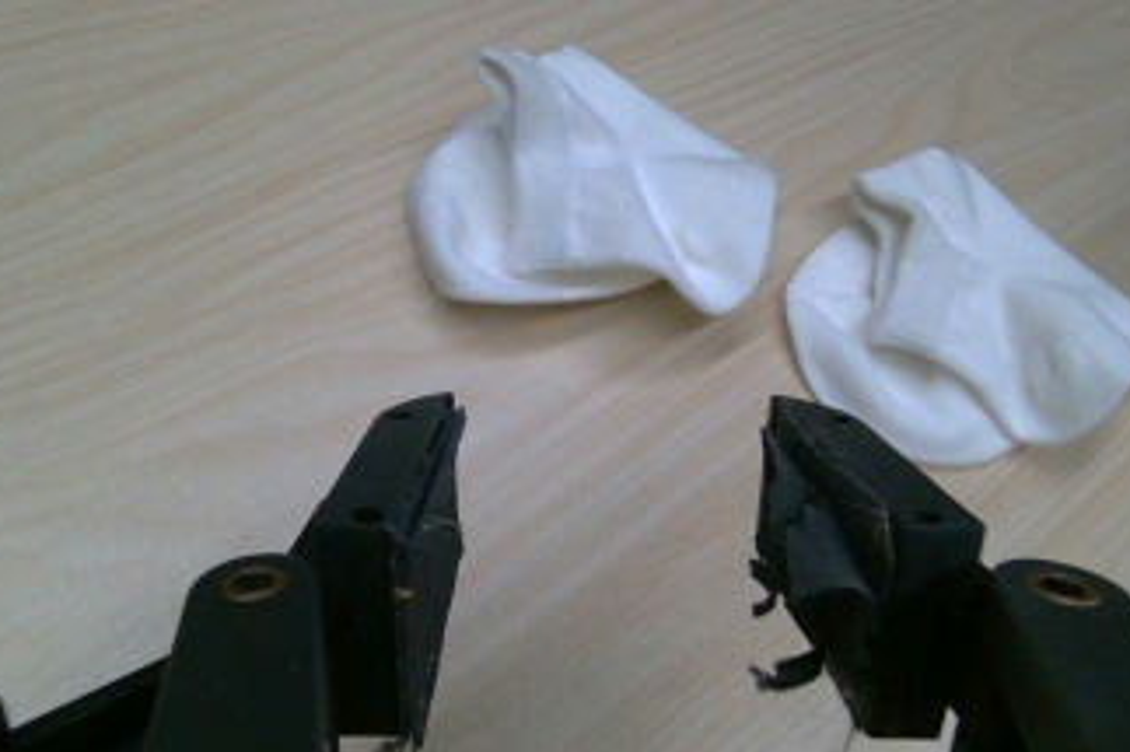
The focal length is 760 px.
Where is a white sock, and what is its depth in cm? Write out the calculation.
Location: (582, 201)
Endpoints: (426, 171), (775, 188)
Apparent size = sqrt((775 - 426)^2 + (188 - 171)^2) = 349 px
Physical size: about 9.3 cm
Depth = focal length * physical size / apparent size = 760 * 9.3 / 349 = 20.3 cm
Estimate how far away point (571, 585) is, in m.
0.16
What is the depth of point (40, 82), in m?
0.21
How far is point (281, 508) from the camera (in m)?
0.16
